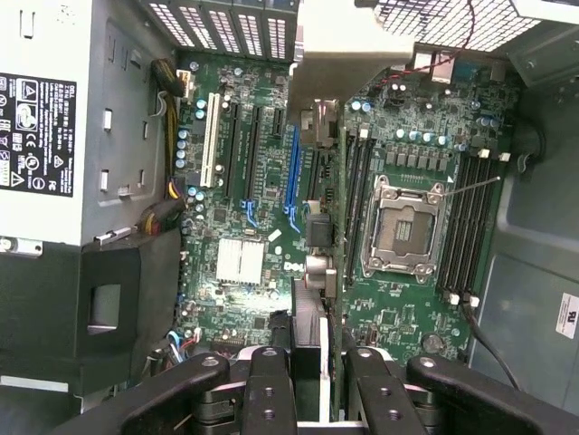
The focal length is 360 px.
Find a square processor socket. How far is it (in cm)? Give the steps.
Location: (404, 222)
Opposite edges: (396, 272), (408, 189)
Size in pixels = sqrt((408 - 396)^2 + (272 - 189)^2) = 84 px
Real size ≈ 8.3 cm
Distance = focal length * real size / size in pixels = 360 * 8.3 / 84 = 35.6 cm
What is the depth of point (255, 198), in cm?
35.2
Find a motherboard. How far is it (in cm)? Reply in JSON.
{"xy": [429, 135], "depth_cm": 33.8}
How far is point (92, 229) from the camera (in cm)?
22.2
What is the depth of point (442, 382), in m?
0.095
